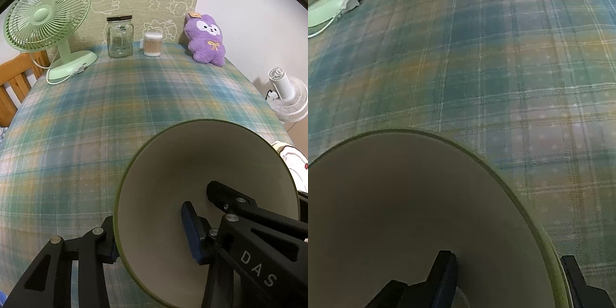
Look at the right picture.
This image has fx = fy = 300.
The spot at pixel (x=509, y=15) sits 26.7 centimeters from the camera.
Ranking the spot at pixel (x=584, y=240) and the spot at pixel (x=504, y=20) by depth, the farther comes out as the spot at pixel (x=504, y=20).
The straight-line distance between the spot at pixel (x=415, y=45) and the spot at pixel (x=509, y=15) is 9.7 centimeters.
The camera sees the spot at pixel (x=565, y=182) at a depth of 17.5 centimeters.
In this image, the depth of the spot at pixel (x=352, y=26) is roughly 35.2 centimeters.
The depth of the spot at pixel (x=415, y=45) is 28.3 centimeters.
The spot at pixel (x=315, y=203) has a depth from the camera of 11.4 centimeters.
